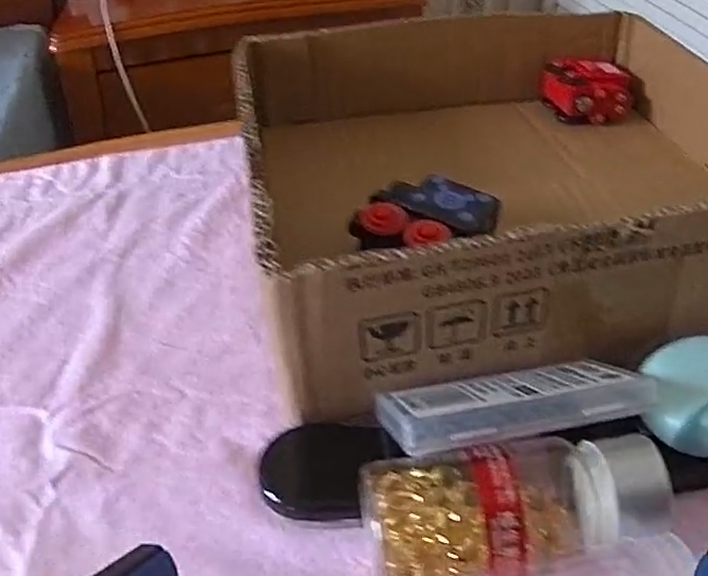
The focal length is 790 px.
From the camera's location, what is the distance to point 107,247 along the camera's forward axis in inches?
16.31

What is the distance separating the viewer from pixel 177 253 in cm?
40.5

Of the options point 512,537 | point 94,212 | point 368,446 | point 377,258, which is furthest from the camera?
point 94,212

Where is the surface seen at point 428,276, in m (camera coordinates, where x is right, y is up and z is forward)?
(0.025, 0.004, 0.265)

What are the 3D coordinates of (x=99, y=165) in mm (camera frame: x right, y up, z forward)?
(-163, 80, 487)

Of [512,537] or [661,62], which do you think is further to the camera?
[661,62]

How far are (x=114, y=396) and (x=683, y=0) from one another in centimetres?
94.9

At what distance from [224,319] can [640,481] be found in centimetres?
20.5

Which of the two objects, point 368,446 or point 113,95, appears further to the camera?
point 113,95

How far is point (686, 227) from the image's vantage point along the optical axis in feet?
0.903

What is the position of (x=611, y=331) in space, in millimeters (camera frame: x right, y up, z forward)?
(101, -16, 299)

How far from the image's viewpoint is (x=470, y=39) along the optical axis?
0.476 meters

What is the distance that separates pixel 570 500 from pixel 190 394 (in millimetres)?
166

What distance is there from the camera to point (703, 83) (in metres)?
0.406

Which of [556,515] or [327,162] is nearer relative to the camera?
[556,515]

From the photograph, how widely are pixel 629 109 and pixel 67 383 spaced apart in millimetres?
381

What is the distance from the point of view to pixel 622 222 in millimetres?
269

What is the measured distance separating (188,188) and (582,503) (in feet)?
1.012

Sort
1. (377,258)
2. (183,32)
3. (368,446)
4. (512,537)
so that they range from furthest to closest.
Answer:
1. (183,32)
2. (368,446)
3. (377,258)
4. (512,537)

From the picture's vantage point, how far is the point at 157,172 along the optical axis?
0.473m

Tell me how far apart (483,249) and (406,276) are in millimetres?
27

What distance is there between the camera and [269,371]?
0.333 metres

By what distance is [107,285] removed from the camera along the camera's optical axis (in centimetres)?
38.8
